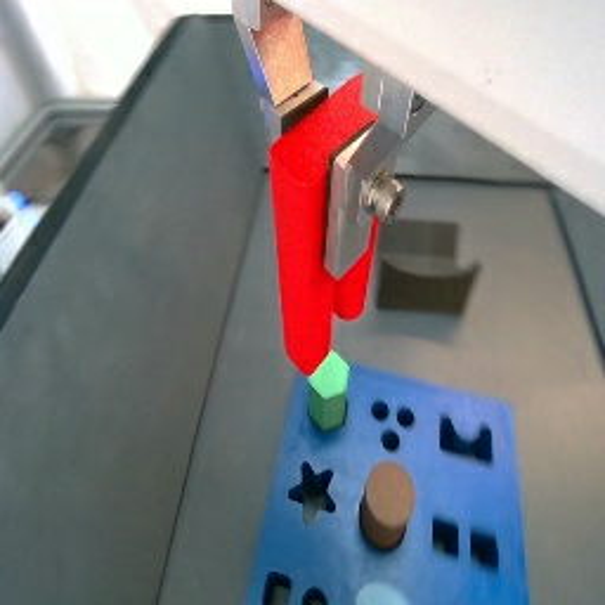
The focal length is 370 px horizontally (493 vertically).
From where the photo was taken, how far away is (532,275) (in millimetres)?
531

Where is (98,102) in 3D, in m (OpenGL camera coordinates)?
(-0.477, 0.367, -0.886)

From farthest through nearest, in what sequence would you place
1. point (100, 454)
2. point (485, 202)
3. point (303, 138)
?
point (485, 202) → point (100, 454) → point (303, 138)

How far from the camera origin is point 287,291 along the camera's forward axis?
0.16 m

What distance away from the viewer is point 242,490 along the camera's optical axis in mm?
408

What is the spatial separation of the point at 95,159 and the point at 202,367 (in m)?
0.23

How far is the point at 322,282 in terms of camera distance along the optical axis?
0.505 feet

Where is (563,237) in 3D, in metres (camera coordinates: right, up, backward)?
(0.413, 0.078, -0.563)

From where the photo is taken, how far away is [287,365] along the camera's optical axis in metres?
0.48

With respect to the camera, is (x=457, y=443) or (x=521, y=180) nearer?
(x=457, y=443)

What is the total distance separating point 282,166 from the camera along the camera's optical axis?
12.2 centimetres

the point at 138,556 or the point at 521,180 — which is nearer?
the point at 138,556

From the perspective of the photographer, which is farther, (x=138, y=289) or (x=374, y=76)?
(x=138, y=289)

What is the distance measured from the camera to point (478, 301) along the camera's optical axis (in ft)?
1.69

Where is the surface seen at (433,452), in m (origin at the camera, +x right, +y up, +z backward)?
(0.137, -0.110, -0.366)

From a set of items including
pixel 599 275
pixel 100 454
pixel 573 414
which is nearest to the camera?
pixel 100 454

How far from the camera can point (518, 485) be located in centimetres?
34.5

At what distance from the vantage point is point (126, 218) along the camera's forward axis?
0.45 metres

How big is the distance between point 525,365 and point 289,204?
1.482ft

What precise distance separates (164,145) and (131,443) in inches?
12.13

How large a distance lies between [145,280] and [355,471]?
290 mm

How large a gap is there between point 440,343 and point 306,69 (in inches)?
16.20

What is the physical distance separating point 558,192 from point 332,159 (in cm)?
64.4
